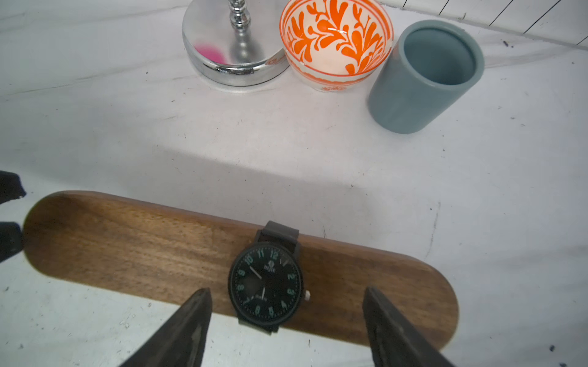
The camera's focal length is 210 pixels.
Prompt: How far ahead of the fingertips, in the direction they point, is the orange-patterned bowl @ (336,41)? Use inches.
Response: 9.3in

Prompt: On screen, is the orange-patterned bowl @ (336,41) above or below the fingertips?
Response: Above

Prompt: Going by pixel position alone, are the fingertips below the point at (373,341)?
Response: No

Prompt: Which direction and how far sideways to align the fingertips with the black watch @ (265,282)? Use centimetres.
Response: 1.2cm to the left

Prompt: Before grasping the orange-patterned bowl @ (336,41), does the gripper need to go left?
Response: No

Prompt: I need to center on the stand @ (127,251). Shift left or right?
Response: Left

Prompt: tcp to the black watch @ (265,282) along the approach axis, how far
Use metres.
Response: 0.015m

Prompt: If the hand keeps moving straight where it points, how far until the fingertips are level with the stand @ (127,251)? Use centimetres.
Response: 2.9cm

